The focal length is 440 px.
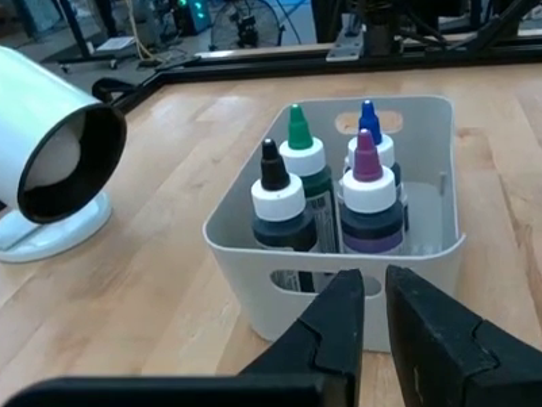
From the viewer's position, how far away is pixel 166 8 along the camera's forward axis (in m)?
4.453

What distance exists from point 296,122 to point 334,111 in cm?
12.6

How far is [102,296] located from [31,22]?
565.0 centimetres

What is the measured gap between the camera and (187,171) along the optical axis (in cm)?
49.3

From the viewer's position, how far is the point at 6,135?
12.98 inches

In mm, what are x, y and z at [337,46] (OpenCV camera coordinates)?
(111, -261, 719)

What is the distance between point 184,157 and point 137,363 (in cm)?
28.1

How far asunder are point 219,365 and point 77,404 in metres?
0.249

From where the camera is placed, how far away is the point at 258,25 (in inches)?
134.27

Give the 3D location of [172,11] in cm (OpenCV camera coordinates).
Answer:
(-95.5, -189.5, 446.3)

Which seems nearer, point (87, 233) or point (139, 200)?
point (87, 233)

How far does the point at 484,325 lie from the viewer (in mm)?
69

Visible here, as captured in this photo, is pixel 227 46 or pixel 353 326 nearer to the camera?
pixel 353 326

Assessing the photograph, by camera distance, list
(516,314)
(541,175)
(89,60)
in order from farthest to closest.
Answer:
(89,60)
(541,175)
(516,314)

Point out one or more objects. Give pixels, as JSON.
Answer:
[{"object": "grey tray", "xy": [339, 226]}]

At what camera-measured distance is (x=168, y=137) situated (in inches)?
22.93

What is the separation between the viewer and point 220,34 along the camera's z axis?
3442mm

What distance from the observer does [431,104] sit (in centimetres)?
34.4
